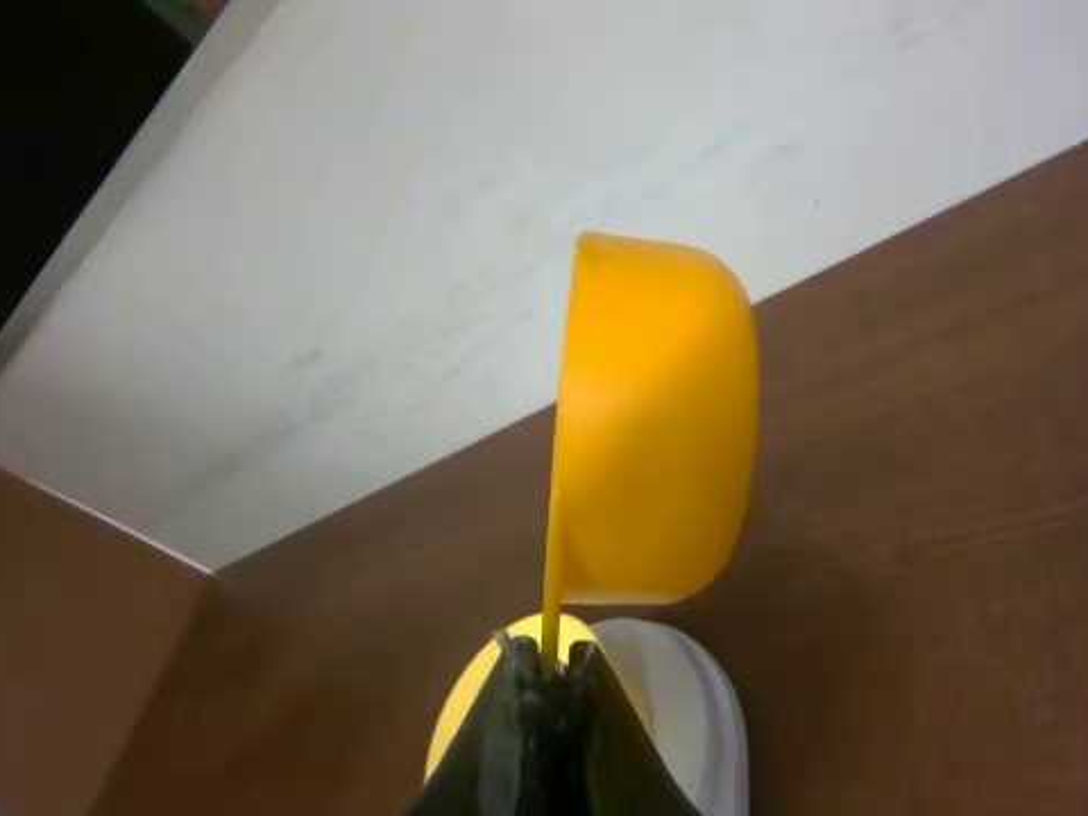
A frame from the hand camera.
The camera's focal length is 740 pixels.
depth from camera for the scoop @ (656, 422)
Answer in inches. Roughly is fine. 4 inches
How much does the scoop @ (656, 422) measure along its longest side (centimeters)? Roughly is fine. 6 centimeters
